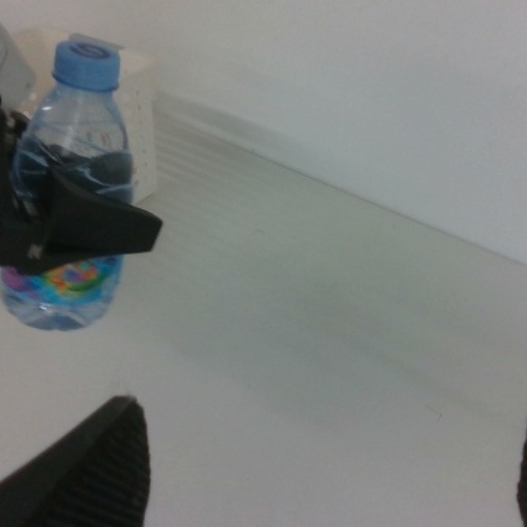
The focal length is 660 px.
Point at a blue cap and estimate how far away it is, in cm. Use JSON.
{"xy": [85, 59], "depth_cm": 32.7}
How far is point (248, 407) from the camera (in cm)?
51.3
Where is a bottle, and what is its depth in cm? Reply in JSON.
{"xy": [75, 139], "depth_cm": 33.2}
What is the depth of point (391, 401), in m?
0.517
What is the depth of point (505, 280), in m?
0.638
